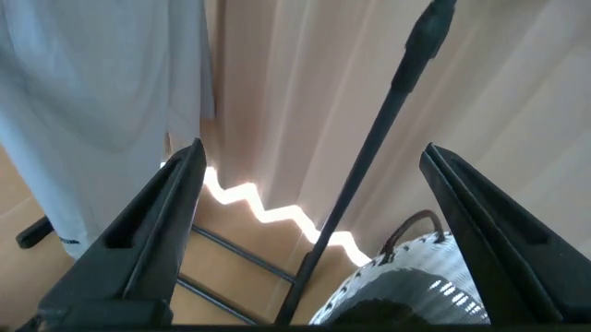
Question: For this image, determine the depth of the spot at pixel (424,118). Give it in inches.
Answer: Depth: 24.3 inches.

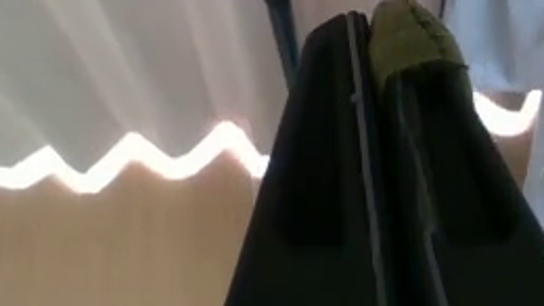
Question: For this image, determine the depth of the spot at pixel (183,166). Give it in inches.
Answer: Depth: 49.9 inches.

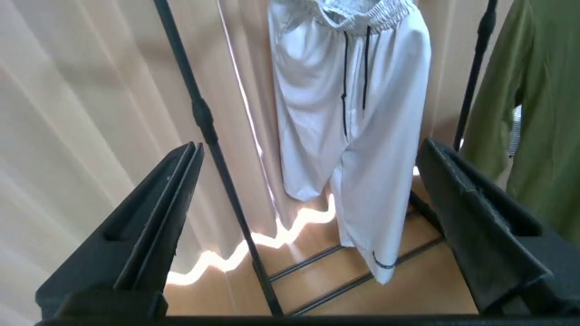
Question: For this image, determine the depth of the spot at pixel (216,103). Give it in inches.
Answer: Depth: 29.7 inches.

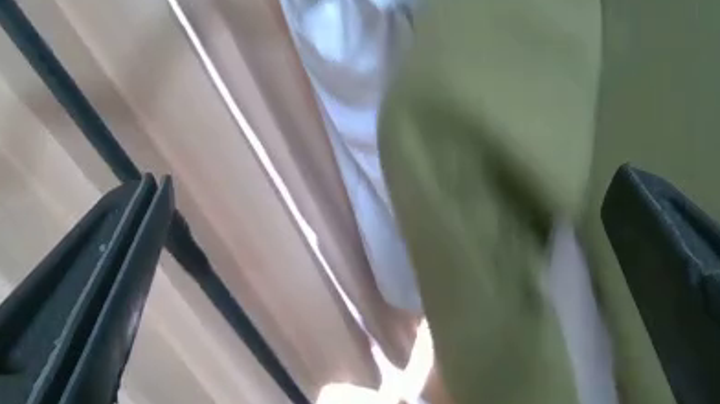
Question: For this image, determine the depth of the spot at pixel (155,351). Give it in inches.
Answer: Depth: 33.7 inches.

